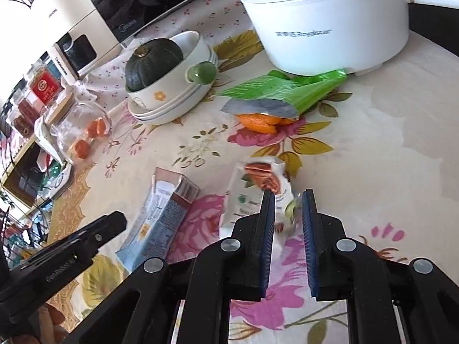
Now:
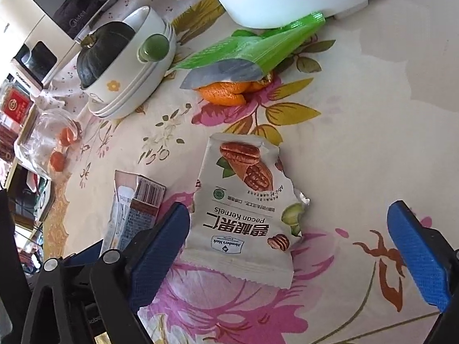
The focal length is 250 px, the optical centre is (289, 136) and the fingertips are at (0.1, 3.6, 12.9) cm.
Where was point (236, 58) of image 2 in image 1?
[277, 99]
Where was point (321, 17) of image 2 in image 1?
[344, 74]
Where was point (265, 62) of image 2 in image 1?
[299, 105]
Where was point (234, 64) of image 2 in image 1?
[273, 103]
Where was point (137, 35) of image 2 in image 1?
[188, 57]
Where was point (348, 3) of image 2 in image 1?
[366, 64]
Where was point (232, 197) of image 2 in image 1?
[252, 201]
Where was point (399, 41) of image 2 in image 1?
[401, 100]
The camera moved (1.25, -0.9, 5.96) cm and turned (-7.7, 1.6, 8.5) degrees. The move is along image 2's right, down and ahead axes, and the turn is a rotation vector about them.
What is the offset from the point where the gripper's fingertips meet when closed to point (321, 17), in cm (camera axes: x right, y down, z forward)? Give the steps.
Match in image 1: (344, 74)
Lens distortion: too large to triangulate
Estimated depth ≈ 20.5 cm
Right of the camera ≈ 2.9 cm
Down from the camera ≈ -10.7 cm
From the fingertips = (right, down, depth) - fingertips = (2.9, -10.7, 20.5) - (0.1, 3.6, 12.9) = (2.8, -14.3, 7.6) cm
Between the fingers? no
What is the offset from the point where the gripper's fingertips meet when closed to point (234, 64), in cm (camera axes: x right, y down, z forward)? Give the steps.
Match in image 1: (273, 103)
Lens distortion: too large to triangulate
Estimated depth ≈ 16.0 cm
Right of the camera ≈ -3.7 cm
Down from the camera ≈ -4.8 cm
From the fingertips = (right, down, depth) - fingertips = (-3.7, -4.8, 16.0) - (0.1, 3.6, 12.9) = (-3.8, -8.4, 3.1) cm
Between the fingers? no
